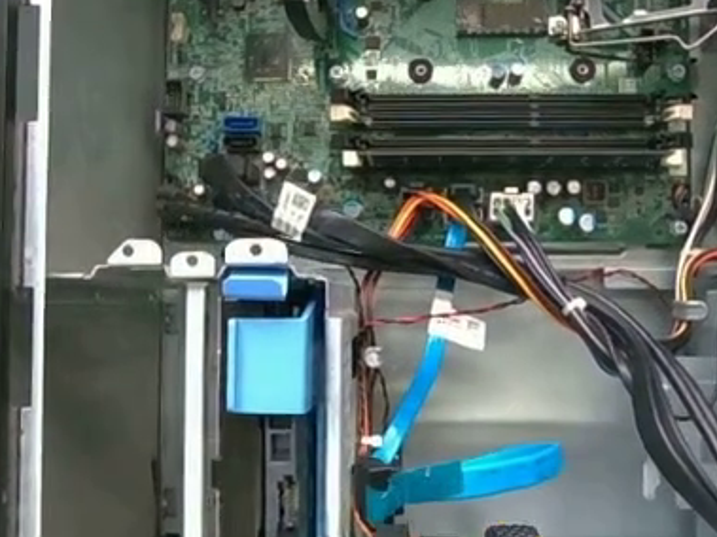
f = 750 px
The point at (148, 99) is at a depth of 34 cm.
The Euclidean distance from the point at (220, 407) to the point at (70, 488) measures 9 cm.
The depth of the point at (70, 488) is 27 cm.
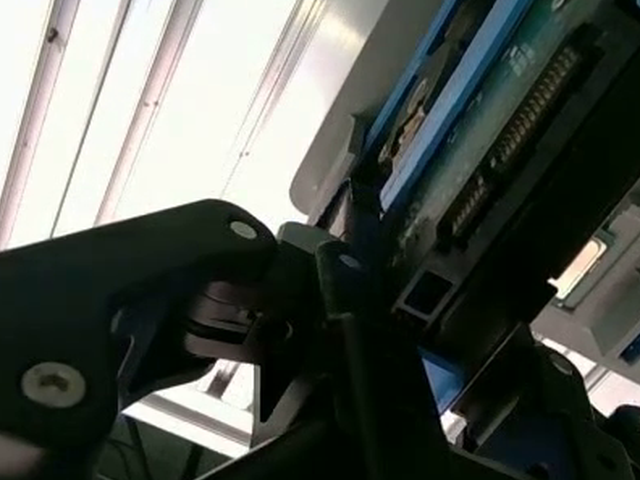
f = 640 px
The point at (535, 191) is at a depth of 10 cm.
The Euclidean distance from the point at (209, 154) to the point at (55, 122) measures 6 cm.
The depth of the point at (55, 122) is 28 cm.
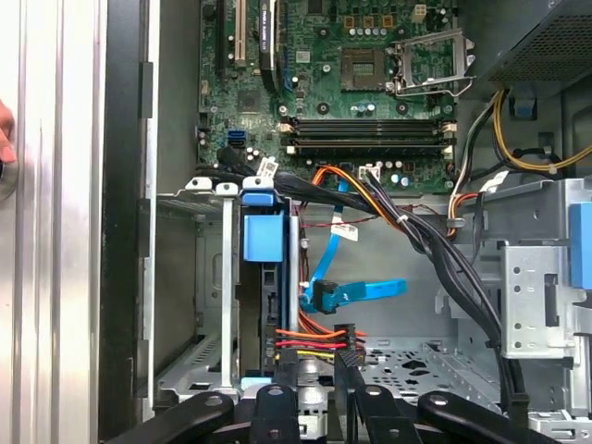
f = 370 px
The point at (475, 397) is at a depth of 23 cm.
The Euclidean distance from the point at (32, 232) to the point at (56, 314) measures 9 cm.
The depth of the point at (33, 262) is 37 cm.
